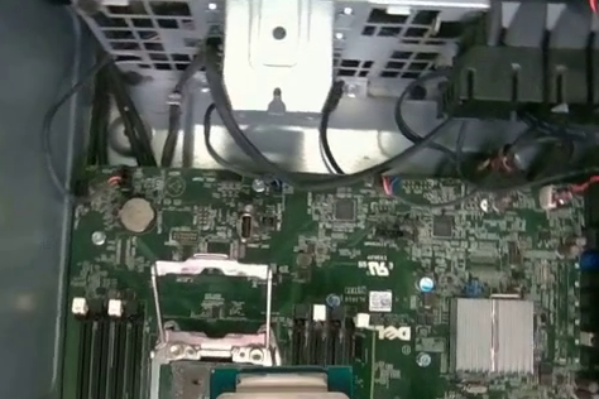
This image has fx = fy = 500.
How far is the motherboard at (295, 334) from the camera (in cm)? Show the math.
Actual size ≈ 30.1 cm
Edge pixels: (66, 321), (580, 351)
Apparent size = sqrt((580 - 66)^2 + (351 - 321)^2) = 515 px
Distance from the camera = focal length * actual size / apparent size = 500 * 30.1 / 515 = 29.2 cm
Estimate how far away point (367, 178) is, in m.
0.30
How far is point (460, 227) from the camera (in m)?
0.30
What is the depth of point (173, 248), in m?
0.30
